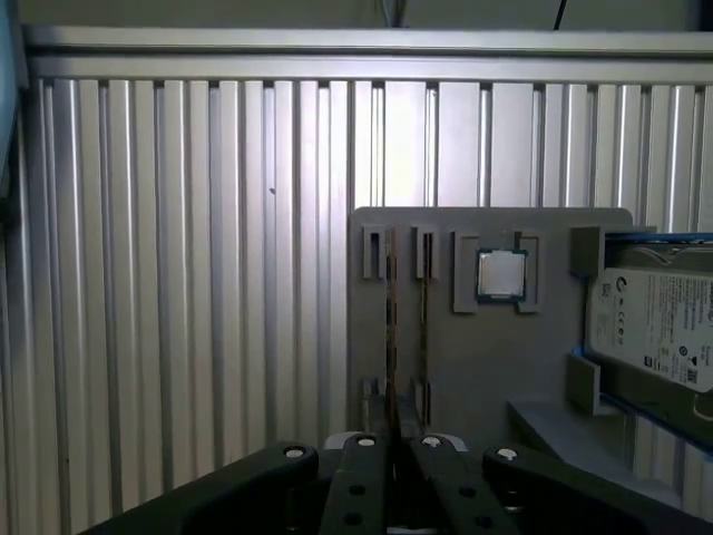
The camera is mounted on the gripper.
Would you say the ram at column 390, row 334 lies more than 10 centimetres from where the camera is?
=> Yes
Please tell me the depth of the silvery processor chip at column 502, row 273 as seen from the camera. Roughly is fine. Say it as you would aloud.
=> Thirty-one centimetres
How far does the grey fixture plate at column 489, row 368 lie from the point of view of this shot? Roughly is fine. Say it as you would aloud.
=> Thirty-two centimetres
am i right that point column 536, row 402 is further from camera than point column 381, row 517
=> Yes
depth of point column 375, row 266 relative to point column 555, row 440, how much more
Roughly is fine. Say it as you would aloud.
=> Five centimetres
